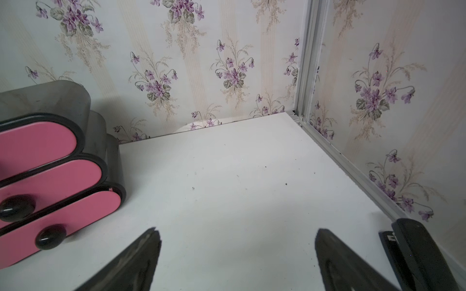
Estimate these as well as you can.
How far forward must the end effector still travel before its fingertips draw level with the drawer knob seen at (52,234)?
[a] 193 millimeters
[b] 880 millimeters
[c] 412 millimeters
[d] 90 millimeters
[d]
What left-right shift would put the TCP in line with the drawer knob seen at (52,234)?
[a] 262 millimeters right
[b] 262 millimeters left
[b]
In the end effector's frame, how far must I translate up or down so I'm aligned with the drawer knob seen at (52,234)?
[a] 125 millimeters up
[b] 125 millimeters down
[b]
